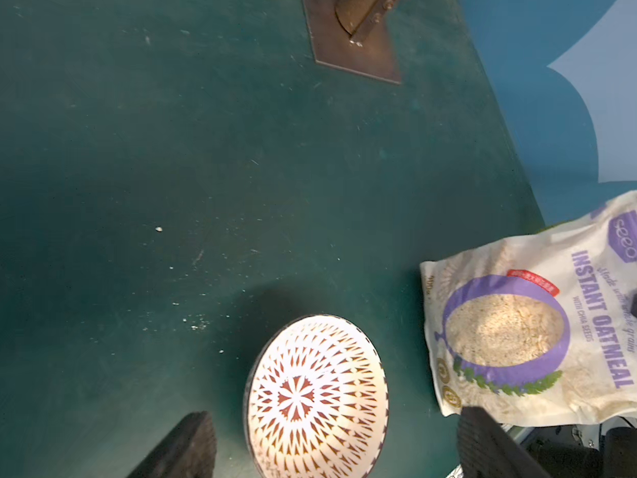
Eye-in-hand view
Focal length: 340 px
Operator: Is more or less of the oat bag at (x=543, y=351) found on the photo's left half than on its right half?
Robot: less
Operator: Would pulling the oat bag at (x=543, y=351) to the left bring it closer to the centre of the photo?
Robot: yes
